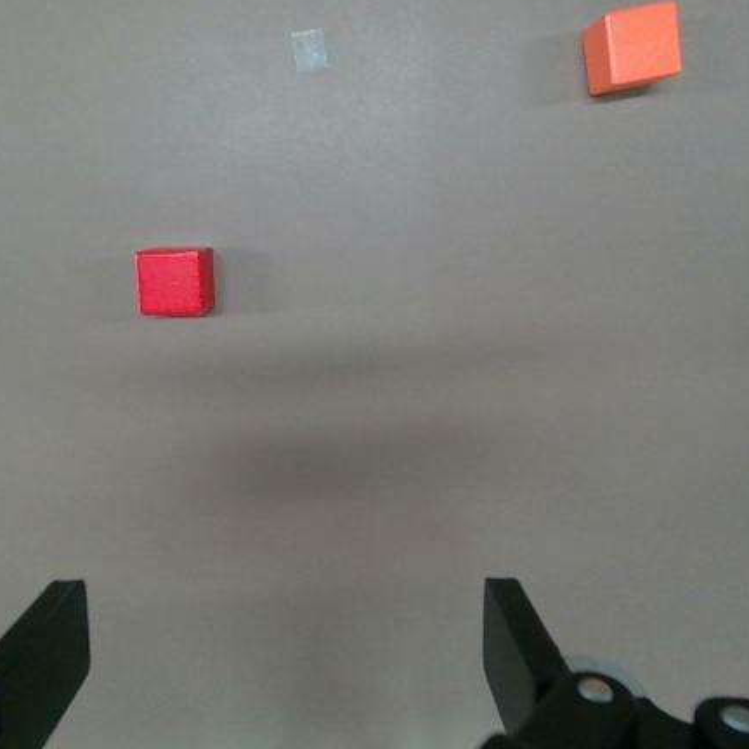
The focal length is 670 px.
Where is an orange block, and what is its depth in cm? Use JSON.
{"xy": [630, 45], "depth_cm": 47.3}
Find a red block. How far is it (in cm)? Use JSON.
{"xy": [175, 276], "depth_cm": 51.0}
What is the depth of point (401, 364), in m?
0.567
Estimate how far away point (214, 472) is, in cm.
59.0
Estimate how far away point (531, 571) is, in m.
0.601
